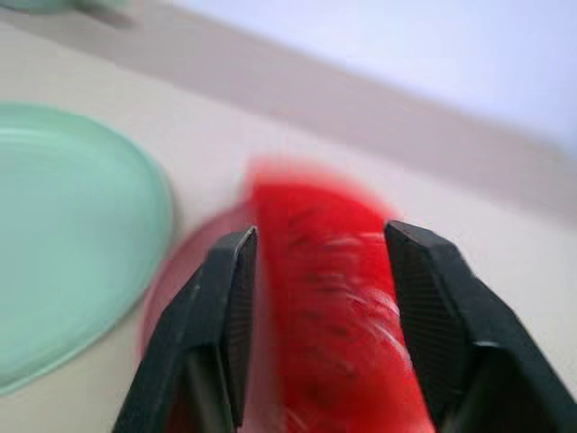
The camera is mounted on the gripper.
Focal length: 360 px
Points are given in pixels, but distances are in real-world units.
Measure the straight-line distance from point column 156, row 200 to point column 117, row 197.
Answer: 2.7 centimetres
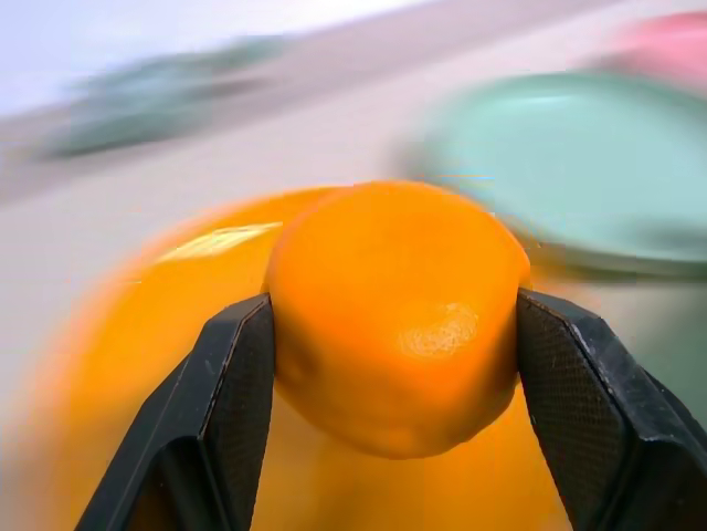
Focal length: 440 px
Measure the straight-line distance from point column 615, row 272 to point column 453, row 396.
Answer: 14.8 centimetres
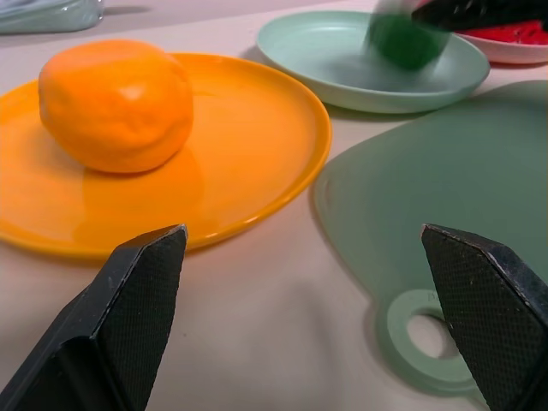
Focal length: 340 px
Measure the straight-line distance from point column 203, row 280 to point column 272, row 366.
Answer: 4.5 centimetres
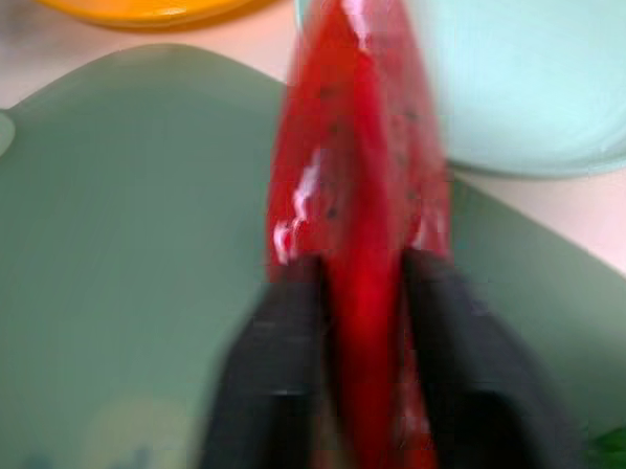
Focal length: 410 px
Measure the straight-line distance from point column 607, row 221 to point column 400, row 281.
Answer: 13.0 centimetres
